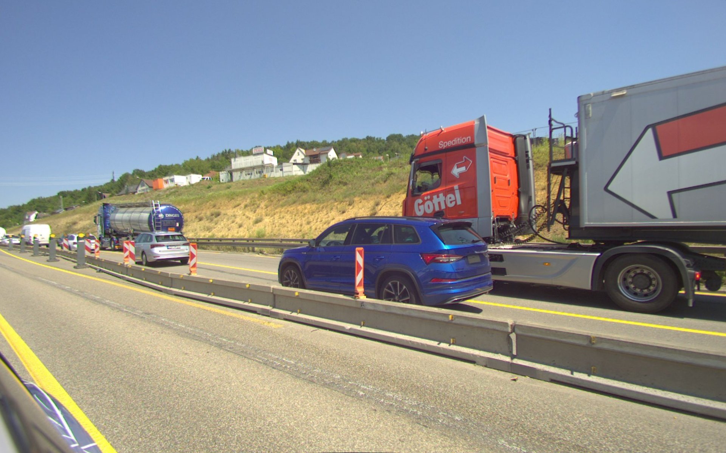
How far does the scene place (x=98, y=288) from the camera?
401 inches

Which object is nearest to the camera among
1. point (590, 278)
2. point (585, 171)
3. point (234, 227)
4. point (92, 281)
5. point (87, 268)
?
point (590, 278)

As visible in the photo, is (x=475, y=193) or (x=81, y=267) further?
(x=81, y=267)

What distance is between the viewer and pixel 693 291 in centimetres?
591

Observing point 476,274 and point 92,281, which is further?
point 92,281

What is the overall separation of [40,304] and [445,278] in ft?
27.7

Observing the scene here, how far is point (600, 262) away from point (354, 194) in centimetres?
2293

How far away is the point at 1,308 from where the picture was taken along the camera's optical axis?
7693 mm

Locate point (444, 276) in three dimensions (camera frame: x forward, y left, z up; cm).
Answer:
(533, -123, -70)

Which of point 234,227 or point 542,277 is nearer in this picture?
point 542,277

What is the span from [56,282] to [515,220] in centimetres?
1333

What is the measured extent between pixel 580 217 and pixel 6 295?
13.2 meters

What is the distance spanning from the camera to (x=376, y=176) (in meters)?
30.2

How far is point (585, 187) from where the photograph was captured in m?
7.03

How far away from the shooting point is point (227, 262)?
17.3 metres

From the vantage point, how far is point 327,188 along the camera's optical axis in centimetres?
3339

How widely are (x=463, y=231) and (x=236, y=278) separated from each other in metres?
8.32

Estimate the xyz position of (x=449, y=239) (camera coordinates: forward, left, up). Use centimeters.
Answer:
(543, -132, -20)

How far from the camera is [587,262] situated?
6.70m

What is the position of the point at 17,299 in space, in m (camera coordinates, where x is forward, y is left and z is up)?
(8.72, 7.85, -1.68)

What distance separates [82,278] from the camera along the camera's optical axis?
12695 millimetres

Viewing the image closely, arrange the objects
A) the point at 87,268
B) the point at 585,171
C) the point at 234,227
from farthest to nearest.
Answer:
the point at 234,227 → the point at 87,268 → the point at 585,171

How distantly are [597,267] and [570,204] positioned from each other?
1.88 metres
